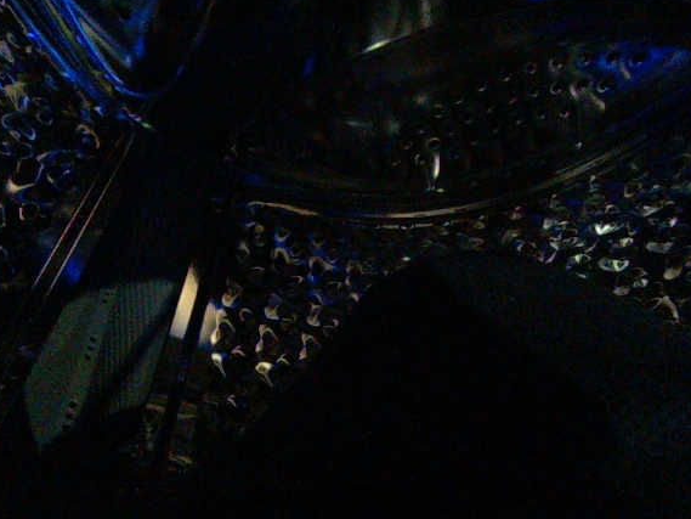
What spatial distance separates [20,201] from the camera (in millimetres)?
256

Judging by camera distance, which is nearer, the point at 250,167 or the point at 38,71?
the point at 38,71

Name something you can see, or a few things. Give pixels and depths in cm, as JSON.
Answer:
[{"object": "dim perforated drum", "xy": [310, 308], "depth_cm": 35.5}]

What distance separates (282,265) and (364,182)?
0.364ft

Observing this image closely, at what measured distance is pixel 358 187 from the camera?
432 millimetres

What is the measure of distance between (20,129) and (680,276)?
412mm

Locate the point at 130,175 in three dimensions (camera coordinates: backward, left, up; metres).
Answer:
(-0.322, 0.145, 0.057)

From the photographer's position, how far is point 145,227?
11.58 inches

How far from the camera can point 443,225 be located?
1.407ft

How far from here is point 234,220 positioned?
0.39 m

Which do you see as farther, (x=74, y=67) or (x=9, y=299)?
(x=74, y=67)

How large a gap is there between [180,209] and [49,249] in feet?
0.27

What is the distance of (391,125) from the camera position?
40.8 centimetres

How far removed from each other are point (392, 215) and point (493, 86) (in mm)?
133

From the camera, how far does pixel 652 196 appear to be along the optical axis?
0.36m

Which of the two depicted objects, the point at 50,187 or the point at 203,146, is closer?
the point at 50,187

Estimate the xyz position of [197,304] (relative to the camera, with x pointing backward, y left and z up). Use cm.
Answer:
(-31.2, 9.6, -2.9)

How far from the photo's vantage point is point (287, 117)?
0.38 meters
